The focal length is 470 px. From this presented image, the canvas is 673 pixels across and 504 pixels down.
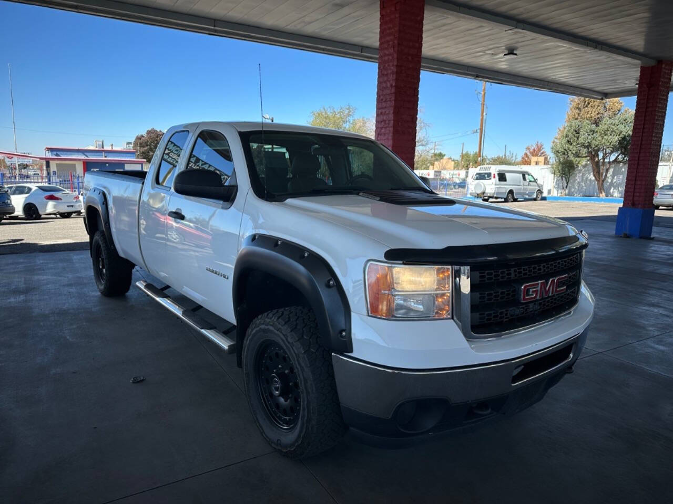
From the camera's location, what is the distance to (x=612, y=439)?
2.86 meters

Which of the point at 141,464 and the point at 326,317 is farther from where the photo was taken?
the point at 141,464

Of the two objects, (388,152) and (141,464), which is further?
(388,152)

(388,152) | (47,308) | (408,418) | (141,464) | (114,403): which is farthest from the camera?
(47,308)

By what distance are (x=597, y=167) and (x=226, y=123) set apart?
125ft

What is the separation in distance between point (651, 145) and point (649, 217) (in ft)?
6.45

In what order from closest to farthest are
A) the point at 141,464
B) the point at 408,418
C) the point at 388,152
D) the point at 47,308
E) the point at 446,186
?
the point at 408,418, the point at 141,464, the point at 388,152, the point at 47,308, the point at 446,186

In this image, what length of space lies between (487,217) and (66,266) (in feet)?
22.9

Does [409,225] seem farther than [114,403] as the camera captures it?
No

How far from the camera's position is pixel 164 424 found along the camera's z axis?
2877 mm

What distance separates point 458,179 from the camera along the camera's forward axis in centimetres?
3800

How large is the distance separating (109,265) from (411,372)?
4.37m

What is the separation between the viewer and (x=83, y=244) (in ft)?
32.3

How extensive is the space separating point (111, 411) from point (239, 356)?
0.93 m

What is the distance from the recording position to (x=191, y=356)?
3930 mm

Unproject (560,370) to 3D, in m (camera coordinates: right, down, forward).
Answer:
(1.16, 0.62, 2.46)

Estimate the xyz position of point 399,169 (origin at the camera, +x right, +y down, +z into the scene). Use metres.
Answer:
(0.52, -0.67, 3.88)

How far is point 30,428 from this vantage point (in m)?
2.80

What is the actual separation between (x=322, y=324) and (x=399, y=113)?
21.0 feet

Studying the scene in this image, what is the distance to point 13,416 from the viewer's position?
2934 millimetres

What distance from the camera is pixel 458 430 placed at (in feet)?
7.06

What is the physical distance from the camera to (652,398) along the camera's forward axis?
3.40m

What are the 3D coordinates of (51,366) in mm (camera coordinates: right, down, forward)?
(-2205, 886, 3666)
